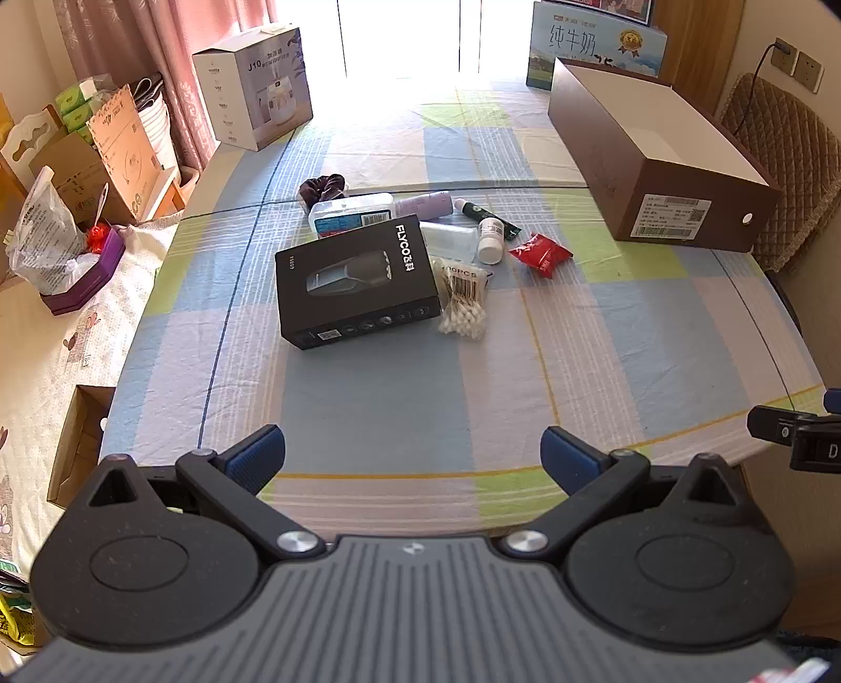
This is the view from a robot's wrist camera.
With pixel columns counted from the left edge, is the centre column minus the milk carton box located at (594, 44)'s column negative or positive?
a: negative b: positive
a
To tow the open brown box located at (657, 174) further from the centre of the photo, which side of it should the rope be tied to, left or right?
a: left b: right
b
